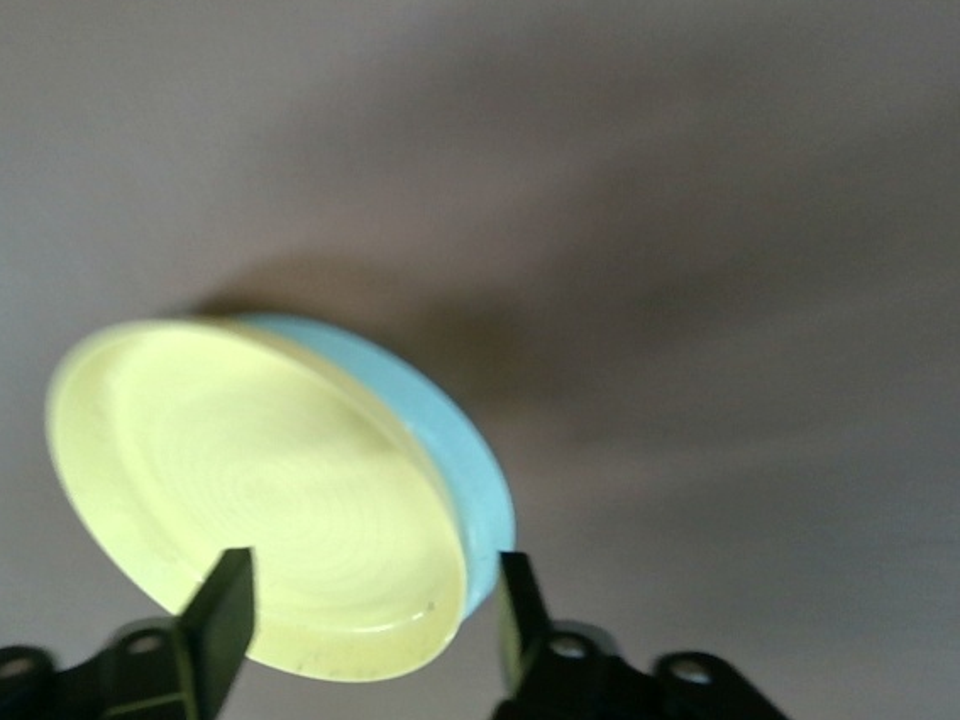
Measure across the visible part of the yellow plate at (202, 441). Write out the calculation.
Physical size ≈ 18.2 cm
Edge pixels: (55, 376), (463, 608)
Apparent size = sqrt((463 - 55)^2 + (608 - 376)^2) = 469 px
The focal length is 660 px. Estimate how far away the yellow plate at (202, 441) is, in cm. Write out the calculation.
Depth = focal length * physical size / apparent size = 660 * 18.2 / 469 = 25.6 cm
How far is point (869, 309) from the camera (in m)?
0.185
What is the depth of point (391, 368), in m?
0.237
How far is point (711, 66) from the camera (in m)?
0.167
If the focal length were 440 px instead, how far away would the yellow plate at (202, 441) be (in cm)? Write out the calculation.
Depth = focal length * physical size / apparent size = 440 * 18.2 / 469 = 17.1 cm
